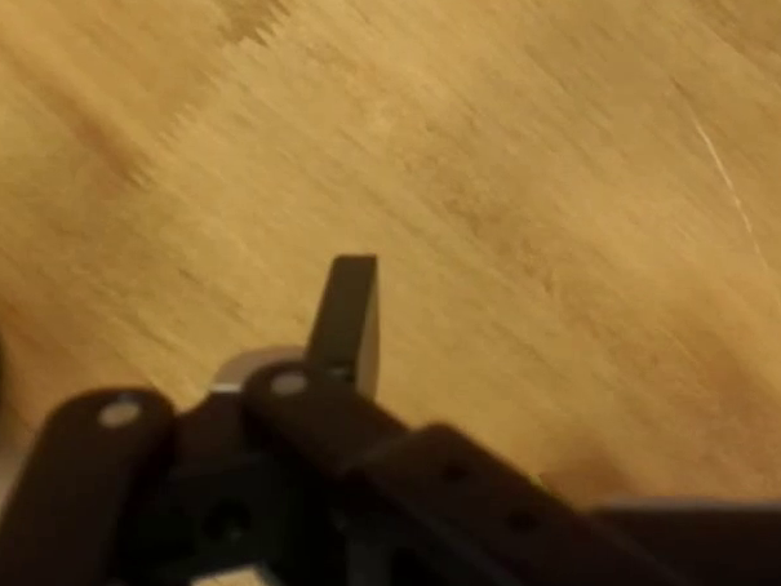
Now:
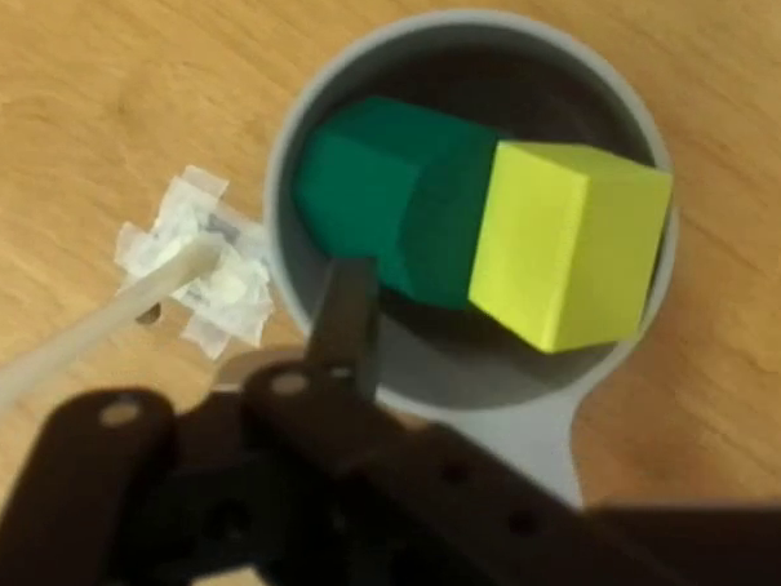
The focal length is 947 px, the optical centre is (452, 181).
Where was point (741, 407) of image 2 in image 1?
hidden
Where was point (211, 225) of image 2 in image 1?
out of view
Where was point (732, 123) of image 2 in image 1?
[20, 285]
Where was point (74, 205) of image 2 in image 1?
out of view
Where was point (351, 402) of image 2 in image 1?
on the gripper
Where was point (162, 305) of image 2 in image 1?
out of view
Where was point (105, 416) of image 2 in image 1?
on the gripper
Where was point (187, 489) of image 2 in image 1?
on the gripper
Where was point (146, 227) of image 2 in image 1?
out of view
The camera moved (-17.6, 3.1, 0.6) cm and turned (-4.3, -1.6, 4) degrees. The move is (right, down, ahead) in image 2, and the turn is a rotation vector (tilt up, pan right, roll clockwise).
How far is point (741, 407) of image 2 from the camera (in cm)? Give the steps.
Match in image 1: hidden, so can't triangulate
Depth by eye ≈ 25.3 cm
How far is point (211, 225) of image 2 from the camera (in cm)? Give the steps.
Match in image 1: out of view, so can't triangulate
Depth by eye ≈ 26.3 cm
